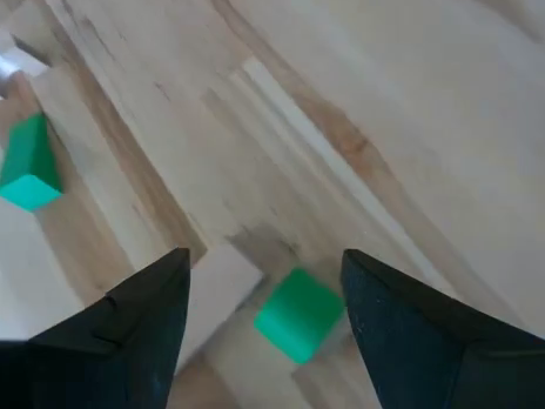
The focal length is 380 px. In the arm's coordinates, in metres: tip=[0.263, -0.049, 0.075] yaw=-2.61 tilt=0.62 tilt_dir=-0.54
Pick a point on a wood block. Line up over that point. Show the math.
Wood block: pixel (224, 280)
Spot straight below the gripper: (316, 270)
Gap right in the image ≈ -0.045 m
Gap up in the image ≈ -0.005 m
Image right, in the arm's axes = (cos(yaw), sin(yaw)) = (cos(-2.61), sin(-2.61)) = (-0.862, -0.507)
Image up, in the arm's axes = (-sin(yaw), cos(yaw)) = (0.507, -0.862)
Move = gap right × image right + gap up × image up = -0.045 × (-0.862, -0.507) + (-0.005) × (0.507, -0.862) = (0.036, 0.027) m
Goal = tip + move = (0.263, -0.049) + (0.036, 0.027) = (0.299, -0.022) m
Length of the move = √(0.036² + 0.027²) = 0.045 m
Lined up before moving (within 0.02 m)? 0.045 ≥ 0.02, so no
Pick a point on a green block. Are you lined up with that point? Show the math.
Green block: pixel (300, 314)
Spot straight below the gripper: (316, 270)
Gap right in the image ≈ -0.006 m
Gap up in the image ≈ -0.021 m
Image right, in the arm's axes = (cos(yaw), sin(yaw)) = (cos(-2.61), sin(-2.61)) = (-0.862, -0.507)
Image up, in the arm's axes = (-sin(yaw), cos(yaw)) = (0.507, -0.862)
Move = gap right × image right + gap up × image up = -0.006 × (-0.862, -0.507) + (-0.021) × (0.507, -0.862) = (-0.005, 0.021) m
Goal = tip + move = (0.263, -0.049) + (-0.005, 0.021) = (0.258, -0.028) m
Length of the move = √((-0.005)² + 0.021²) = 0.022 m
Lined up (within 0.02 m)? 0.022 ≥ 0.02, so no
